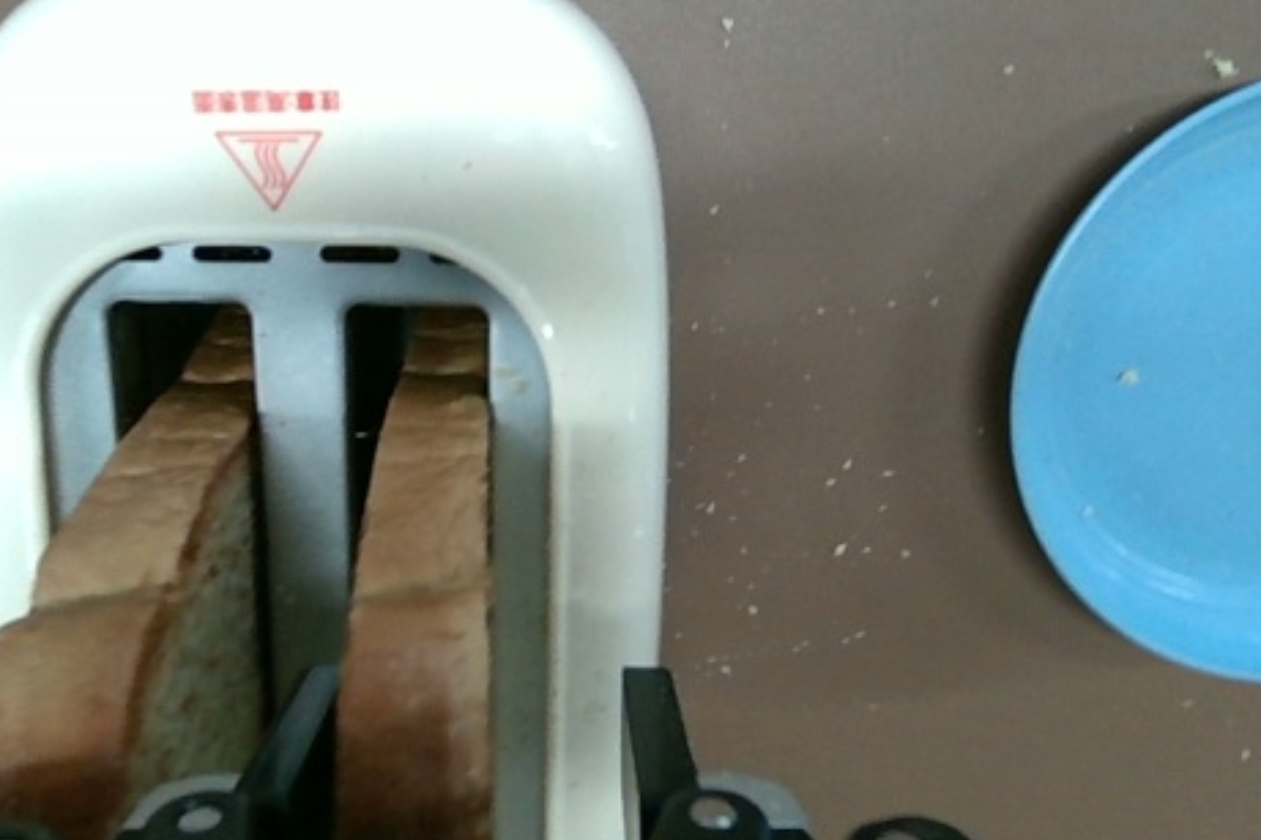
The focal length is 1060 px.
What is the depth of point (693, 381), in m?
0.35
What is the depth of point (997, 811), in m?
0.38
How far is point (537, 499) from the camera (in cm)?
18.9
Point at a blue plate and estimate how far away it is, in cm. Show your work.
Position in the image: (1213, 406)
Opposite edges: (1214, 105), (1214, 671)
Apparent size = 671 - 105 = 566 px
Real size ~ 18.3 cm
Depth = focal length * real size / apparent size = 1060 * 18.3 / 566 = 34.3 cm
